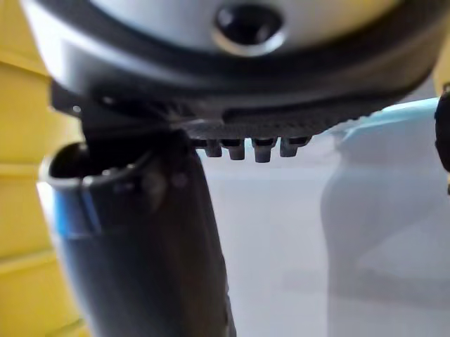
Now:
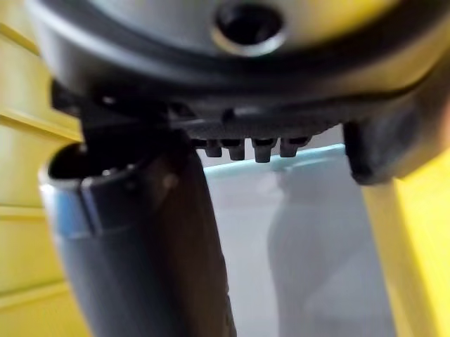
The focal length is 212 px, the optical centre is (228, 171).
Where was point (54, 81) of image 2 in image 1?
on the gripper
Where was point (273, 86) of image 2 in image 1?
on the gripper
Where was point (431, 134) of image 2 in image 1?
out of view
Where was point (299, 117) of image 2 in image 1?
on the gripper
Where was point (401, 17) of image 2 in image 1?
on the gripper
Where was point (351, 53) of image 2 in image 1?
on the gripper
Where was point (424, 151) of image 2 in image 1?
out of view
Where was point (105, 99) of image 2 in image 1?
on the gripper
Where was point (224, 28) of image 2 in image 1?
on the gripper
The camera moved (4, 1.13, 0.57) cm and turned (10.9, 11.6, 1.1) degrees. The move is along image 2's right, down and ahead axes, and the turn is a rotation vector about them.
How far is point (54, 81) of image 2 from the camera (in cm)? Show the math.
Match in image 1: it moves with the camera, so can't triangulate
Depth by eye ≈ 6.1 cm
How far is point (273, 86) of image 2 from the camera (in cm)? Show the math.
Match in image 1: it moves with the camera, so can't triangulate
Depth by eye ≈ 5.3 cm
